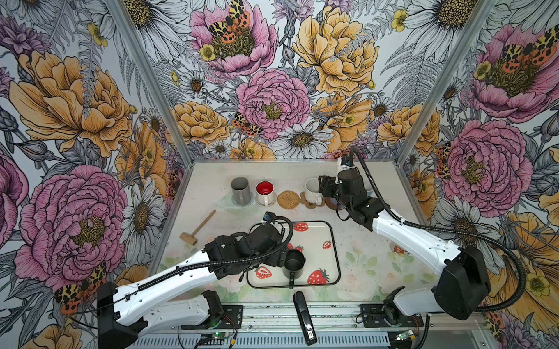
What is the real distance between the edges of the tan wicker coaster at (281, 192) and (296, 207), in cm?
10.8
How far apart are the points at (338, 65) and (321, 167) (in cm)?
51.0
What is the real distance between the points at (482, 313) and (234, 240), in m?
0.88
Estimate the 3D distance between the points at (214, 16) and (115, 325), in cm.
92.0
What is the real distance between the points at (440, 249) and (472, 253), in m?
0.05
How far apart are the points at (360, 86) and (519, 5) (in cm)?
49.1
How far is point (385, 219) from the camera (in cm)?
55.1
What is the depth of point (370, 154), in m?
1.28
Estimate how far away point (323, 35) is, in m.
0.83
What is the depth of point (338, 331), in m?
0.73
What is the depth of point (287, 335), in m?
0.72
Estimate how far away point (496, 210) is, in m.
0.71
